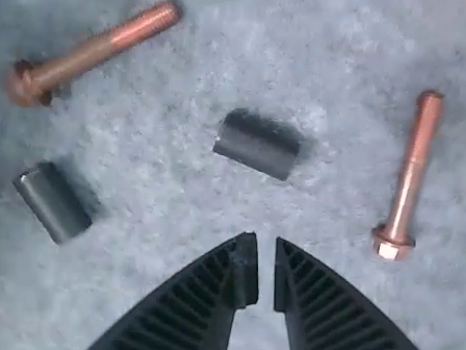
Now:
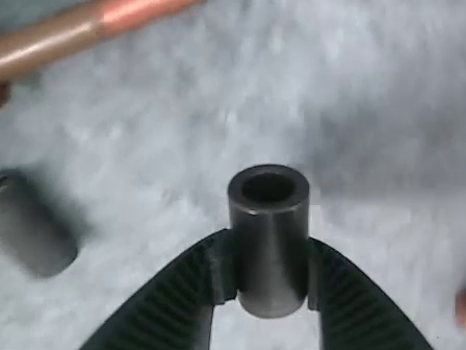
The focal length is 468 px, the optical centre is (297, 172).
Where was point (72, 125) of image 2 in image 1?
[89, 122]
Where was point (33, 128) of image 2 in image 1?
[63, 127]
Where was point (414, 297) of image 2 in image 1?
[344, 243]
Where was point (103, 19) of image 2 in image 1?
[111, 42]
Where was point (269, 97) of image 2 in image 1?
[214, 87]
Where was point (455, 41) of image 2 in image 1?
[320, 37]
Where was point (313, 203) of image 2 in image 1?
[255, 166]
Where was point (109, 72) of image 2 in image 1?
[113, 81]
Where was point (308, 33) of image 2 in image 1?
[232, 42]
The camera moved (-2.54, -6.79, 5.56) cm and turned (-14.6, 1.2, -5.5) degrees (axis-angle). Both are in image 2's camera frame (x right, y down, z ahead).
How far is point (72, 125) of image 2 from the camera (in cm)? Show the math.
In image 1: (89, 122)
Lens distortion: small
With the camera's turn undone = (89, 122) rotated by (14.6, -1.2, 5.5) degrees = (74, -28)
Shift in y = -28 - 125 = -153 px
Pixels from centre = -28 - 172 = -200 px
Depth = (focal length * move down - pixels from centre * move ahead) / shift = (468 * (-6.79) - (-200) * 5.56) / (-153) = (-3177.72 - (-1112)) / (-153) = -2065.72 / (-153) = 13.5 cm
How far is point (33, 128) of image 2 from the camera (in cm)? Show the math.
In image 1: (63, 127)
Lens distortion: small
With the camera's turn undone = (63, 127) rotated by (14.6, -1.2, 5.5) degrees = (46, -26)
Shift in y = -26 - 128 = -154 px
Pixels from centre = -26 - 172 = -198 px
Depth = (focal length * move down - pixels from centre * move ahead) / shift = (468 * (-6.79) - (-198) * 5.56) / (-154) = (-3177.72 - (-1100.88)) / (-154) = -2076.84 / (-154) = 13.5 cm
